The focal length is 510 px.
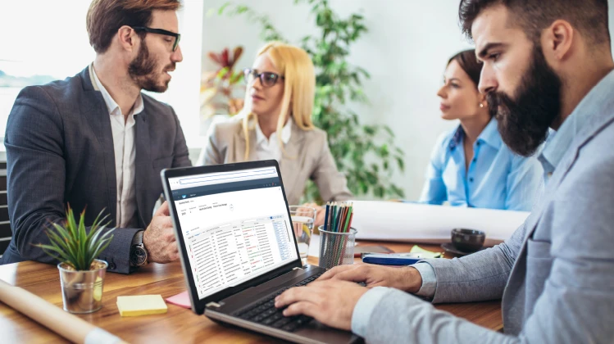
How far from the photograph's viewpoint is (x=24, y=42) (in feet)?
8.75

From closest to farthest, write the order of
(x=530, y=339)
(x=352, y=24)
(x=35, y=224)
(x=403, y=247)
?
(x=530, y=339) < (x=35, y=224) < (x=403, y=247) < (x=352, y=24)

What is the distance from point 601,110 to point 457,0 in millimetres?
3054

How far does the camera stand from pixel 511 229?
61.9 inches

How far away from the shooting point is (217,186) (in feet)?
3.25

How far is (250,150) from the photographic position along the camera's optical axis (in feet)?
8.07

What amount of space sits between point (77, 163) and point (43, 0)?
5.65ft

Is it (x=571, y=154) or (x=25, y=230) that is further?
(x=25, y=230)

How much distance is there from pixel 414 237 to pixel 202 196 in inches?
33.4

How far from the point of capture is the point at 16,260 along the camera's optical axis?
58.3 inches

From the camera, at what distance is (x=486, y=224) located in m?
1.60

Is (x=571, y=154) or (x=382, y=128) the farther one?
(x=382, y=128)

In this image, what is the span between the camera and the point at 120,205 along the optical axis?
1676 millimetres

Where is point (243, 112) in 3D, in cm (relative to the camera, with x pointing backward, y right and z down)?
(-256, -32, -30)

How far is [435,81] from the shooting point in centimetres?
365

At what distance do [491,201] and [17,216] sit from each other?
1.77 metres

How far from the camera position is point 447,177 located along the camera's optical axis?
2381mm

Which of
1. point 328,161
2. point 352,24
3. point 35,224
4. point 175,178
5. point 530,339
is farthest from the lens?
point 352,24

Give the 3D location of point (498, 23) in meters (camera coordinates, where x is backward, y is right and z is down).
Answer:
(-0.96, 0.36, -0.28)

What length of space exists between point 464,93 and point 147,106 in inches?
54.1

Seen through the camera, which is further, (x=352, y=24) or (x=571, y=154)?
(x=352, y=24)

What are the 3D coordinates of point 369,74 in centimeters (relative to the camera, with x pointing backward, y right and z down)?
(-394, 48, -75)

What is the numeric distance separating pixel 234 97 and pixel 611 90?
332cm
